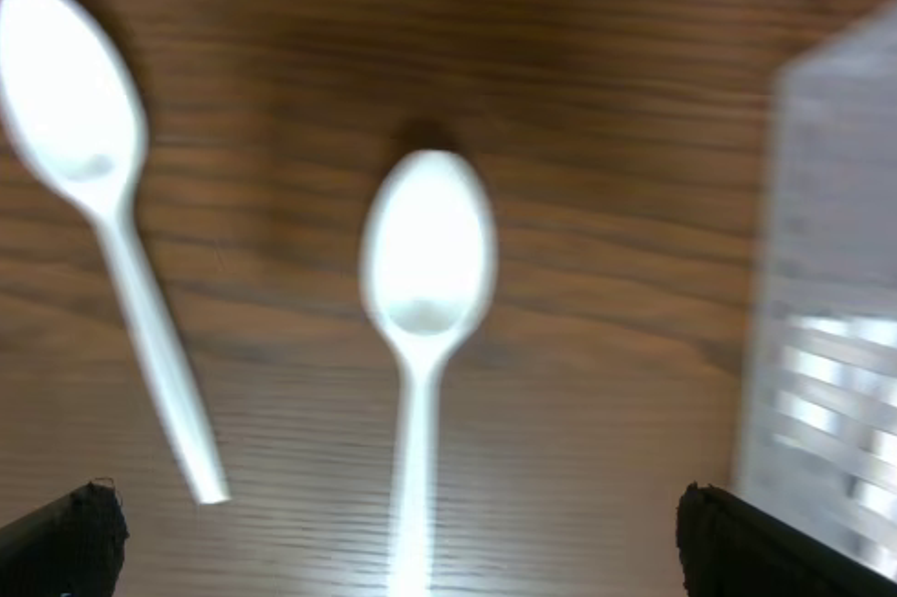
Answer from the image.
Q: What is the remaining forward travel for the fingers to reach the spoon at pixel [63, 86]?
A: 123 millimeters
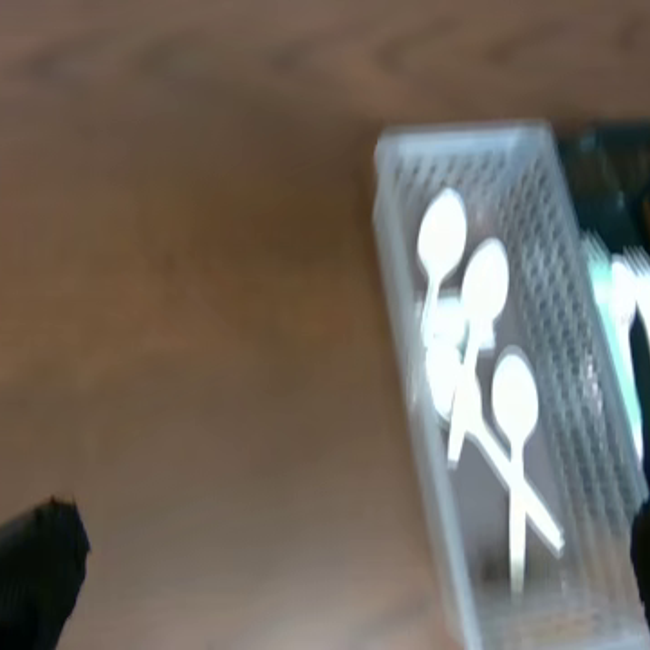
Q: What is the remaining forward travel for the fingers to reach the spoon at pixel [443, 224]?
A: 393 millimeters
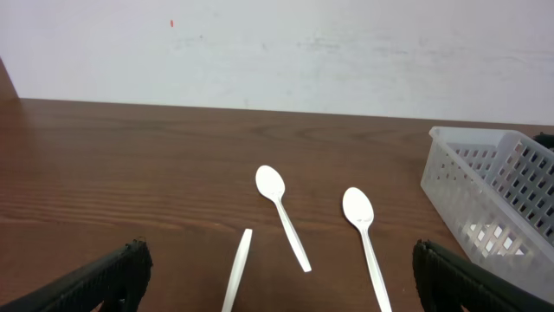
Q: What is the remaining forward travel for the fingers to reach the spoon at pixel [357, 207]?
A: 220 millimeters
